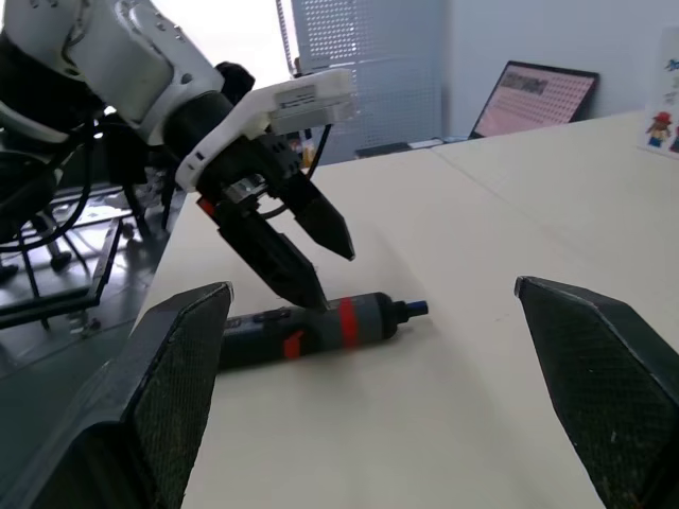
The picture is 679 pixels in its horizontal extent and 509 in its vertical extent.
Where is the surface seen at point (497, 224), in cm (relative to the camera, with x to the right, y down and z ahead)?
(16.7, -3.0, 43.2)

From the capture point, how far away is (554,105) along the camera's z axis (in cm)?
87.6

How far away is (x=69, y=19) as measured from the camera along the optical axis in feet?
0.740

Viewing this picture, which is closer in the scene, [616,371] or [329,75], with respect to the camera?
[616,371]

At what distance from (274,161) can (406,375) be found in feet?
0.510

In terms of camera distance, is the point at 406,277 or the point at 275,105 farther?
the point at 406,277

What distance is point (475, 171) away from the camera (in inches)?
22.60

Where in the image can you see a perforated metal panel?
[366,63]

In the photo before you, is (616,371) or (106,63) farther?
(106,63)

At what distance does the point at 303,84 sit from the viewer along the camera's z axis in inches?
8.10

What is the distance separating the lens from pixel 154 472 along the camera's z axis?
61mm

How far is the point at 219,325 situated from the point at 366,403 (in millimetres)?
181

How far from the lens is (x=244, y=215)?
0.798ft

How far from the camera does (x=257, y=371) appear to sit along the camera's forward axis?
283 mm

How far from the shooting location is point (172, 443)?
2.62 inches

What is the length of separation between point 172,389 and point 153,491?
0.048ft

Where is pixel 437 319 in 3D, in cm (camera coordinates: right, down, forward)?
(7.5, 4.9, 30.7)

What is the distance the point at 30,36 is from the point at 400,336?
0.291 meters
